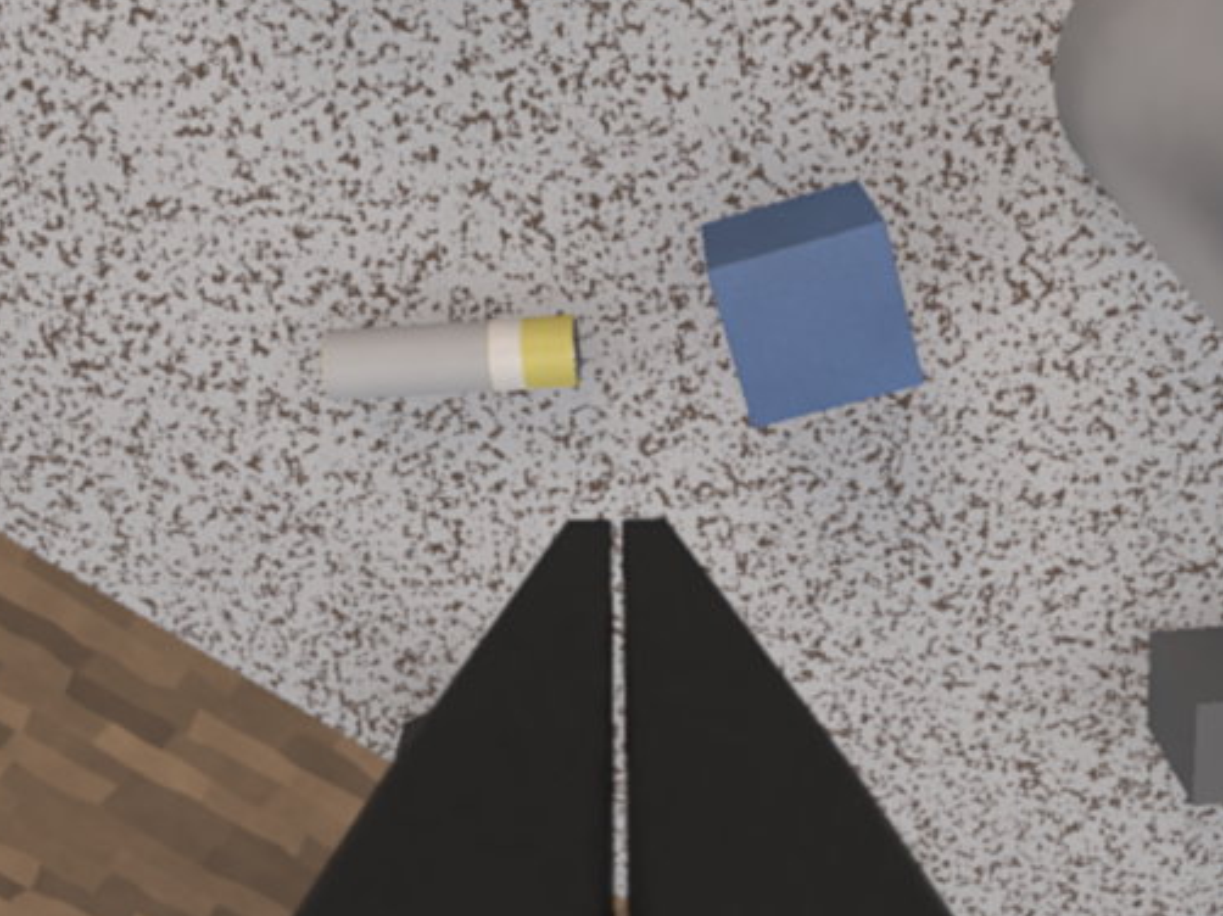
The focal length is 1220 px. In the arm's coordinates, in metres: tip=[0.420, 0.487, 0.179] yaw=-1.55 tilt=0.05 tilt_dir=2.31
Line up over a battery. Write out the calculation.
Battery: at (451, 356)
Where the gripper would land: (637, 232)
Error right in the image ≈ -0.035 m
Error up in the image ≈ -0.021 m
Image right, in the arm's axes = (cos(yaw), sin(yaw)) = (cos(-1.55), sin(-1.55)) = (0.021, -1.000)
Image up, in the arm's axes = (-sin(yaw), cos(yaw)) = (1.000, 0.021)
Move = error right * image right + error up * image up = -0.035 * (0.021, -1.000) + (-0.021) * (1.000, 0.021) = (-0.022, 0.035) m
Goal = tip + move = (0.420, 0.487) + (-0.022, 0.035) = (0.398, 0.522) m
Length of the move = sqrt((-0.022)^2 + 0.035^2) = 0.041 m
Already lined up (within 0.02 m)? 0.041 >= 0.02, so no
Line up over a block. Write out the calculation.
Block: at (812, 303)
Where the gripper would land: (637, 232)
Error right in the image ≈ 0.031 m
Error up in the image ≈ -0.004 m
Image right, in the arm's axes = (cos(yaw), sin(yaw)) = (cos(-1.55), sin(-1.55)) = (0.021, -1.000)
Image up, in the arm's axes = (-sin(yaw), cos(yaw)) = (1.000, 0.021)
Move = error right * image right + error up * image up = 0.031 * (0.021, -1.000) + (-0.004) * (1.000, 0.021) = (-0.003, -0.031) m
Goal = tip + move = (0.420, 0.487) + (-0.003, -0.031) = (0.417, 0.456) m
Length of the move = sqrt((-0.003)^2 + (-0.031)^2) = 0.031 m
Already lined up (within 0.02 m)? 0.031 >= 0.02, so no
